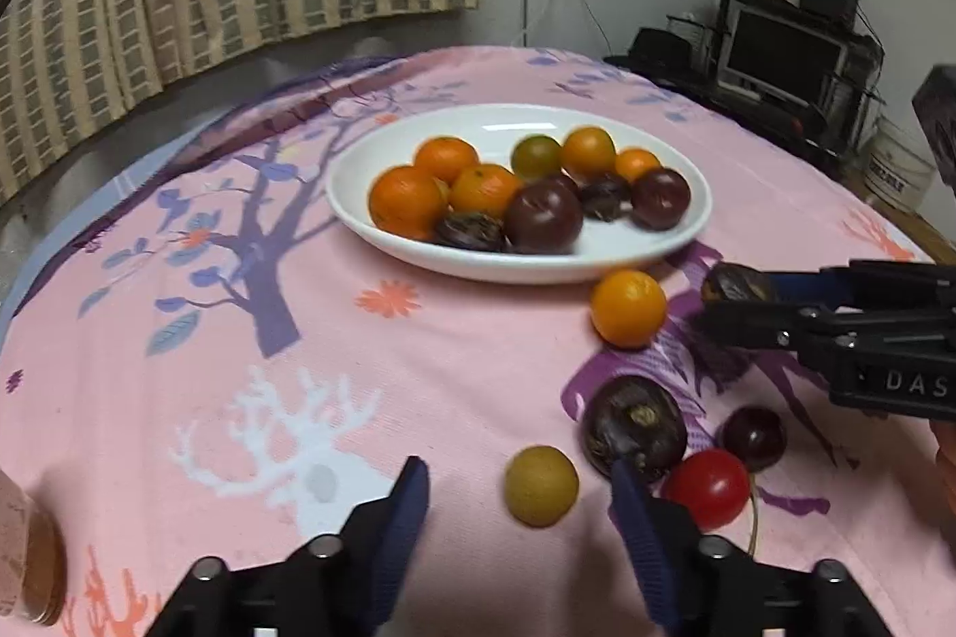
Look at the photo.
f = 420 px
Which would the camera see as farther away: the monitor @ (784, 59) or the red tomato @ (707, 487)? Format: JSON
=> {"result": "monitor"}
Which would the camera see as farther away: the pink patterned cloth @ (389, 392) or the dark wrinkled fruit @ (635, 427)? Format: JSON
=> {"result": "pink patterned cloth"}
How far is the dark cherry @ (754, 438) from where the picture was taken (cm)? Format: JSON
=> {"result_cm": 14.3}
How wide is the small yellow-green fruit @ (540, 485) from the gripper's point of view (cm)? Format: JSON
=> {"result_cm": 2.6}
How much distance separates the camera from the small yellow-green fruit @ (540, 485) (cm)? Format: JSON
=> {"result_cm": 13.1}
